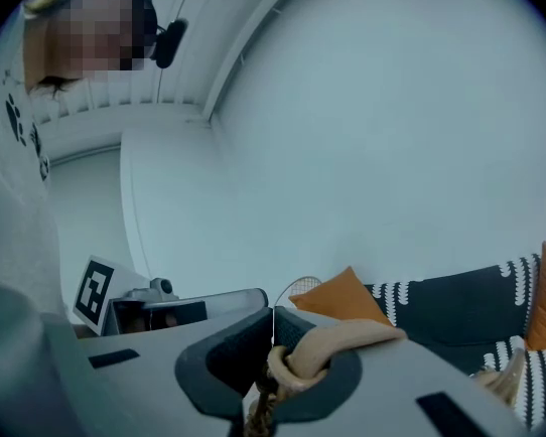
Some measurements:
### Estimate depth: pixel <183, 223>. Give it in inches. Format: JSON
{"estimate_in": 51.2}

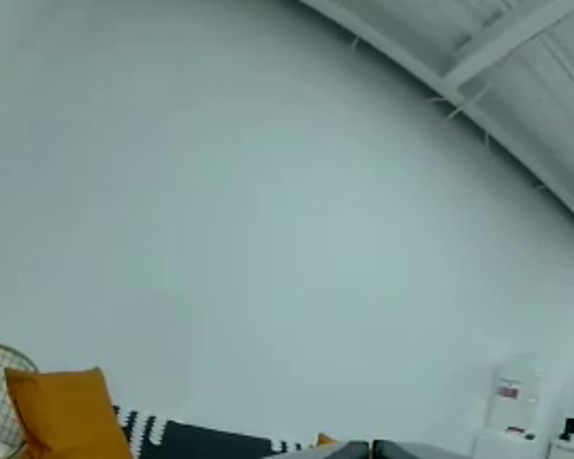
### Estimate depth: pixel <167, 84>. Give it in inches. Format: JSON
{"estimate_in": 61.4}

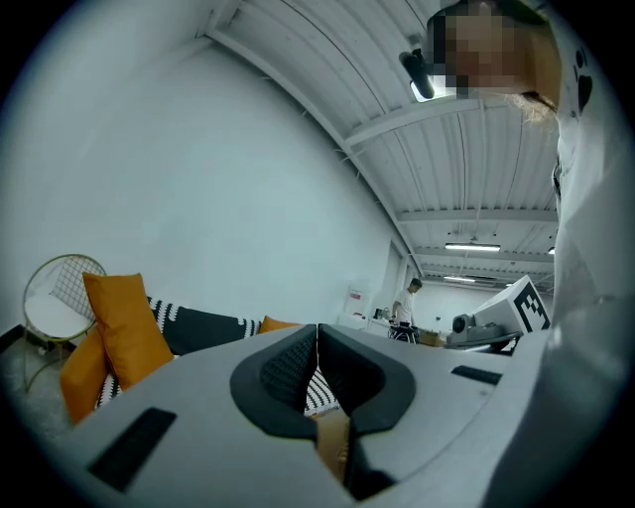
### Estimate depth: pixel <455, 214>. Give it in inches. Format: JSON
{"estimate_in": 85.0}

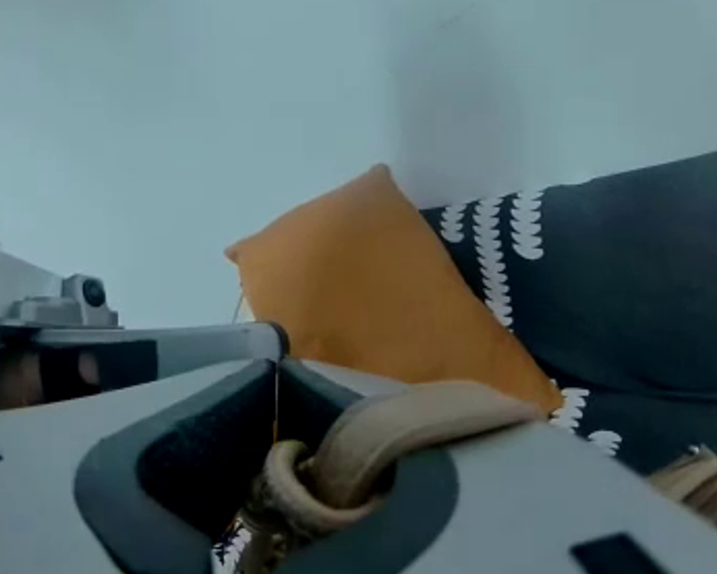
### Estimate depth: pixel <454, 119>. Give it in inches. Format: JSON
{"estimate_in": 20.3}

